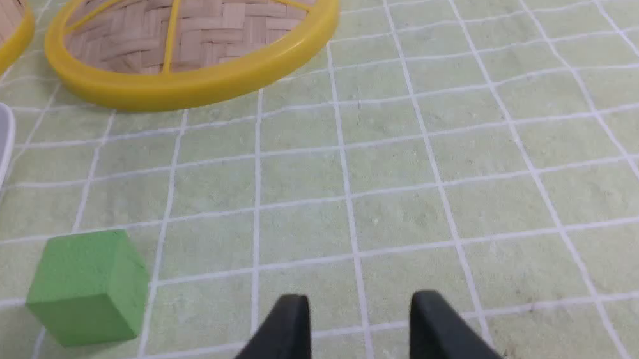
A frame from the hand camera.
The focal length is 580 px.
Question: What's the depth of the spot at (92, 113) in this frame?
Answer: 38.5 cm

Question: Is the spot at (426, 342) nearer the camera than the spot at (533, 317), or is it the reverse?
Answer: the spot at (426, 342)

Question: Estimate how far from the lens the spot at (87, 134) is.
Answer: 36.9 cm

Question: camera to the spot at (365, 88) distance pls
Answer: 36.7 cm

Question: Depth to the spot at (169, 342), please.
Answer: 25.1 cm

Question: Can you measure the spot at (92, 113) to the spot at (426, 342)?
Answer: 34.0 cm

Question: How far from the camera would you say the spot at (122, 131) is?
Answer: 36.6 cm

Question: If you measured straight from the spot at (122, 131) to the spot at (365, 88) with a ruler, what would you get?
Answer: 15.4 cm

